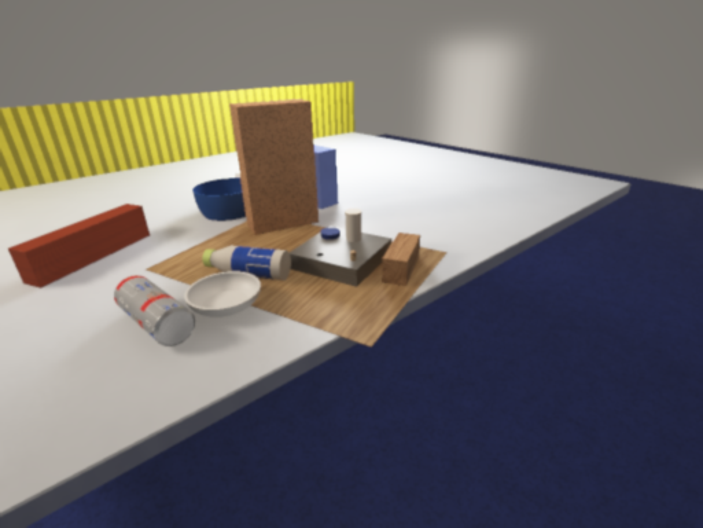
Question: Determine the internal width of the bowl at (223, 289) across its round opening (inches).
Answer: 4

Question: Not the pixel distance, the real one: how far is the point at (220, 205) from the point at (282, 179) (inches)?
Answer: 7

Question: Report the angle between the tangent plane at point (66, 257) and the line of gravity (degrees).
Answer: 0

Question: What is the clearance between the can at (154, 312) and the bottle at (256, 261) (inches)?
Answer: 4

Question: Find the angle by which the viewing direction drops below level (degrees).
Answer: 27

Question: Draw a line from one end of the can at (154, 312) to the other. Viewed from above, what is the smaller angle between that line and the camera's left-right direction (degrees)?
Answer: 42

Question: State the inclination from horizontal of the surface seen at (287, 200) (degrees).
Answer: 90

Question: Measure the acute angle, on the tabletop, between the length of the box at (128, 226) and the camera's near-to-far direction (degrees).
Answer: 23

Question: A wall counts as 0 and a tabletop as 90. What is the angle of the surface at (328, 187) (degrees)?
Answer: 0

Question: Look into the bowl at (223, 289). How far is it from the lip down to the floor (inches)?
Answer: 1

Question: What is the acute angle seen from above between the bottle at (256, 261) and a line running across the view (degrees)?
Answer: 14

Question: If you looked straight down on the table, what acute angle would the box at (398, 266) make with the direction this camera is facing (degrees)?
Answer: 20

